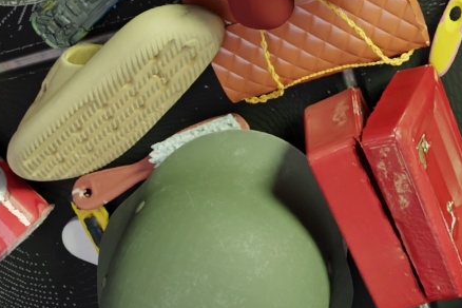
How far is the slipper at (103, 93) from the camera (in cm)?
79.9
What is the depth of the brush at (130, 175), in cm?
84.1
